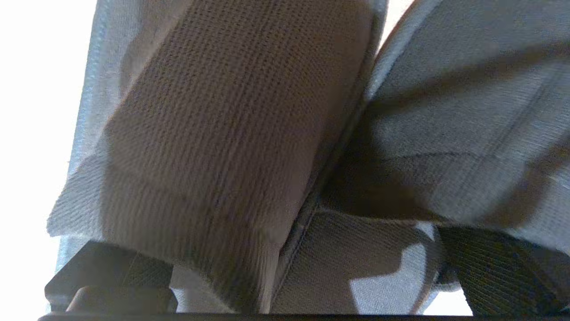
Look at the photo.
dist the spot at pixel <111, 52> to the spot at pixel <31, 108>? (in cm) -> 3.9 centimeters
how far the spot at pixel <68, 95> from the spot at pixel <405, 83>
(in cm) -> 12.7 centimeters
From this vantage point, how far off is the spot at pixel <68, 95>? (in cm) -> 10.9 centimeters
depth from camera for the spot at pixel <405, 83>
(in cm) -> 10.2 centimeters
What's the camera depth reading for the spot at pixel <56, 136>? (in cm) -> 11.3 centimeters
